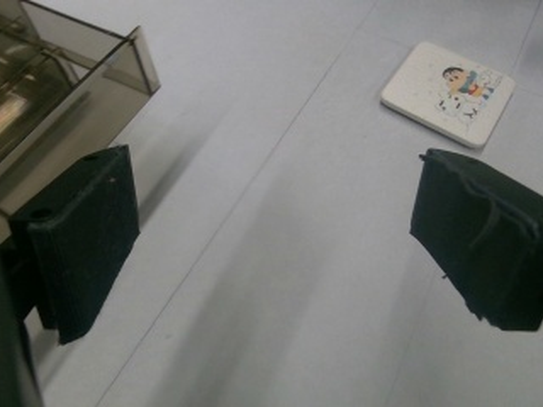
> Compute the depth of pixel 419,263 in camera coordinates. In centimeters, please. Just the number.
16.3
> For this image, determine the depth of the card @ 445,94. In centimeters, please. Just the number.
20.2
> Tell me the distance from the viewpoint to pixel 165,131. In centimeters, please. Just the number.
19.0
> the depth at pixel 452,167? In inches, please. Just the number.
3.5
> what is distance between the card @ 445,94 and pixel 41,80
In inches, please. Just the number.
8.4
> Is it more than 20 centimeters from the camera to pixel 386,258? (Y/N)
N
